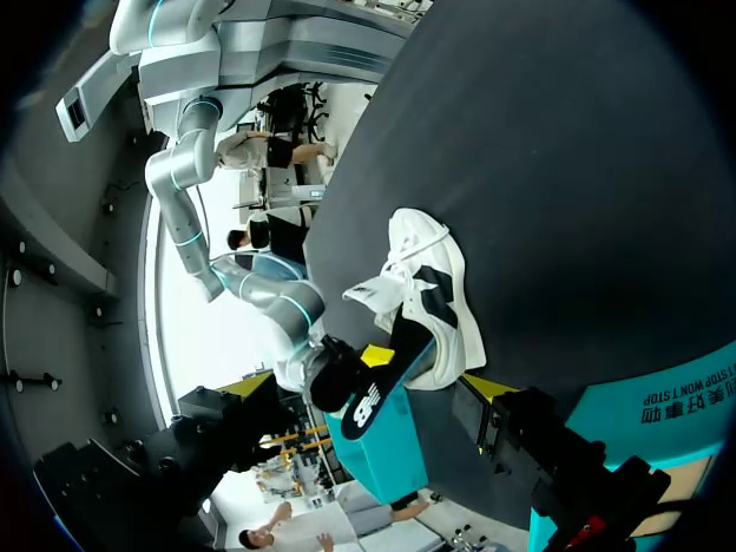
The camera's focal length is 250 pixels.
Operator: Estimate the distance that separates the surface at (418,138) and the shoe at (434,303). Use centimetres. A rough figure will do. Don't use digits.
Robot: Twenty-nine centimetres
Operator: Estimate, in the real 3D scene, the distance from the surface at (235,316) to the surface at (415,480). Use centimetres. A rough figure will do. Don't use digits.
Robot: Three hundred ten centimetres
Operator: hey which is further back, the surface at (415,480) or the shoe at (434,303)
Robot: The surface at (415,480)
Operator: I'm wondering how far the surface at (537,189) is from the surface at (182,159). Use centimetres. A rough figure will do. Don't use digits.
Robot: Sixty-eight centimetres
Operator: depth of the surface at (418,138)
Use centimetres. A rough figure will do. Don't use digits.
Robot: Thirty-nine centimetres
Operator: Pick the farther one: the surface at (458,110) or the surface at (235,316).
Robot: The surface at (235,316)
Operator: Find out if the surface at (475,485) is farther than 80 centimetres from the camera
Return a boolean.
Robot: False
